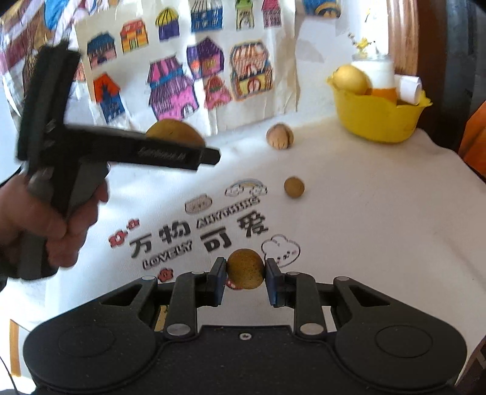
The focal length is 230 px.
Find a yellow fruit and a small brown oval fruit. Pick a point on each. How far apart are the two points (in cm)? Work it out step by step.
Yellow fruit: at (350, 78), depth: about 29.0 cm
Small brown oval fruit: at (245, 269), depth: about 12.8 cm
Offset across the image: about 29.4 cm
Depth offset = 29.0 - 12.8 = 16.2 cm
Straight-line distance = sqrt(offset across the image^2 + depth offset^2) = sqrt(29.4^2 + 16.2^2) = 33.6 cm
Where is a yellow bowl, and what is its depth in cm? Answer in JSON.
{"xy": [373, 118], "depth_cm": 31.1}
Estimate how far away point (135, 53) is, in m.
0.246
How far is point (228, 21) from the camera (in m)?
0.270
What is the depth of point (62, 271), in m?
0.247
